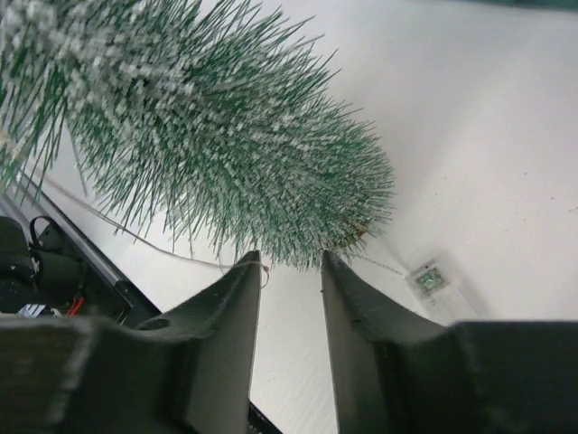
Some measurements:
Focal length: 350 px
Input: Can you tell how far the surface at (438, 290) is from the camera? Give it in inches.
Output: about 12.5 inches
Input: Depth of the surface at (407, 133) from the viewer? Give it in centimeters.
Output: about 37.2 centimeters
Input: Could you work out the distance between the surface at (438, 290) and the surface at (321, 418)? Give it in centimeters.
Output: about 15.8 centimeters
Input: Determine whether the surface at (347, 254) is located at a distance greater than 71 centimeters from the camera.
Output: nope
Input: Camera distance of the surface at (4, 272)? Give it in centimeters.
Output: about 34.3 centimeters
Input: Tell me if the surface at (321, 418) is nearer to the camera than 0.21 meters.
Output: nope
